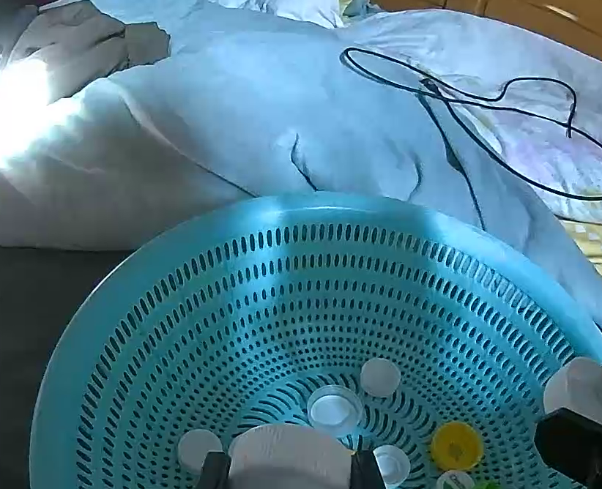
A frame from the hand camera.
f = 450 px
(1) Please tell me the depth of the spot at (178, 367) as seen from the camera. Give it in cm.
Solution: roughly 29.8 centimetres
(2) Is there a teal perforated basket in view?
Solution: yes
(3) Distance to the rumpled duvet at pixel (284, 137) exceeds distance to the spot at (579, 383) by how much? Give it in cm.
Solution: roughly 30.9 centimetres
